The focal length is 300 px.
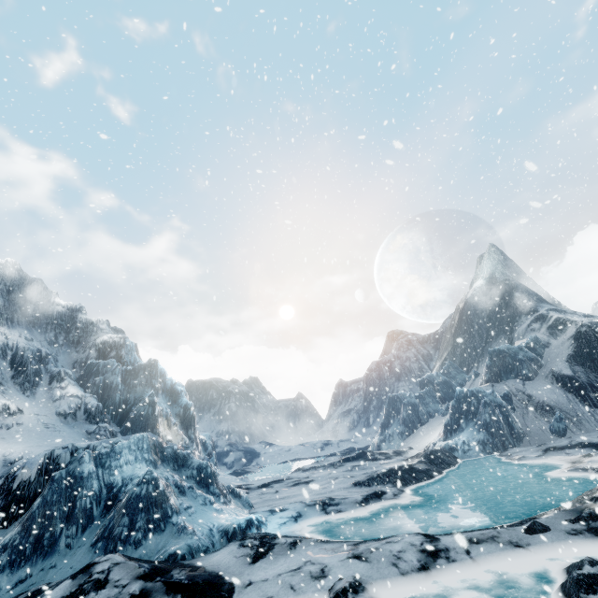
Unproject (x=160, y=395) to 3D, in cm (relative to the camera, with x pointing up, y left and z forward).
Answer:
(-1101, 1579, 3403)

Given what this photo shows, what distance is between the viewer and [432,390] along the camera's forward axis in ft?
153

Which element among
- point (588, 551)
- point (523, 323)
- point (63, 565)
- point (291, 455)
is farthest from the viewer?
point (291, 455)

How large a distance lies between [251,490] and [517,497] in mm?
18855

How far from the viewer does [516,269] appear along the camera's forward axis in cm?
5794

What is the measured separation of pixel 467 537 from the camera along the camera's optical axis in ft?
30.0

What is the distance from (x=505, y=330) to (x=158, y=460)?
51617 millimetres

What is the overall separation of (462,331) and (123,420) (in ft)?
176

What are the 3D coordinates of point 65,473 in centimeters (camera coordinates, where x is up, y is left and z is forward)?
(-825, 1104, 1416)

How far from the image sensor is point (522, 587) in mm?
7078

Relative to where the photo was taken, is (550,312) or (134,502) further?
(550,312)

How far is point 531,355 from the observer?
34750 mm

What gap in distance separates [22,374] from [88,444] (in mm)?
16398

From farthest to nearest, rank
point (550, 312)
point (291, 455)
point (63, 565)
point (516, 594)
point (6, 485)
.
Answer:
point (291, 455) > point (550, 312) > point (6, 485) > point (63, 565) > point (516, 594)

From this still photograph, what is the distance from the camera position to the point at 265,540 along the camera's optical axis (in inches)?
419

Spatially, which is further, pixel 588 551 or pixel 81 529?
pixel 81 529

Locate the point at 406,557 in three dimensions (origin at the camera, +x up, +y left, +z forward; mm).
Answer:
(-7358, -3074, 8516)

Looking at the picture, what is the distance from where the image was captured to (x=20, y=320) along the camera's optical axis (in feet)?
111

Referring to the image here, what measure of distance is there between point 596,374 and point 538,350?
734 cm

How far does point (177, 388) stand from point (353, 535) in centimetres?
2980

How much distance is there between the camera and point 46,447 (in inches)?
773

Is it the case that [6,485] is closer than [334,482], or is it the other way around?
[6,485]

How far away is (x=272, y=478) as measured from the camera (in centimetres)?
3005
